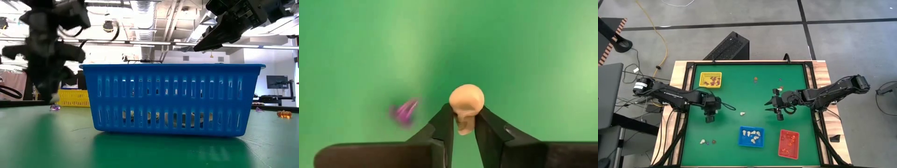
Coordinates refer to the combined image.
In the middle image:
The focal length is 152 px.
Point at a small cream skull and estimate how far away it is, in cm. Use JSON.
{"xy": [466, 100], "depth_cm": 8.9}
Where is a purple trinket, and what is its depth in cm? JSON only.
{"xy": [405, 112], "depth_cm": 12.2}
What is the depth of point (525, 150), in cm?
4.3
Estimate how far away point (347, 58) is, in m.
0.114
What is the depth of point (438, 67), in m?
0.119
